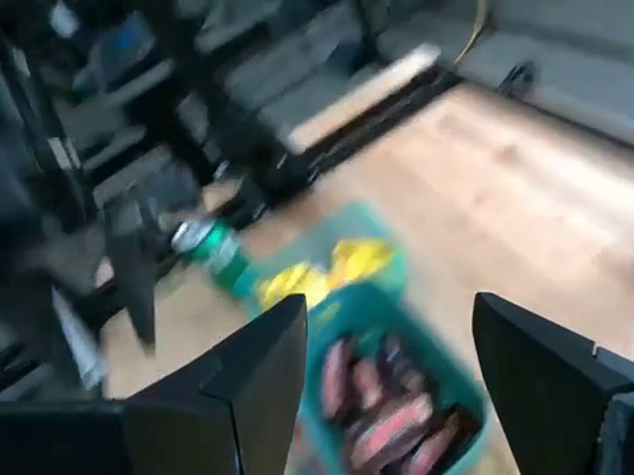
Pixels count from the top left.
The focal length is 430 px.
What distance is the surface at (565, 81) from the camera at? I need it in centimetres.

194.3 centimetres.

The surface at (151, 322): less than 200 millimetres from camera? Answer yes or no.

No.

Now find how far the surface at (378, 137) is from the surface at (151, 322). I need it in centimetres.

55.7 centimetres.

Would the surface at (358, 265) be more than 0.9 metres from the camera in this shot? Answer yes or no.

No.

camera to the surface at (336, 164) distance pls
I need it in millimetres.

737 millimetres.

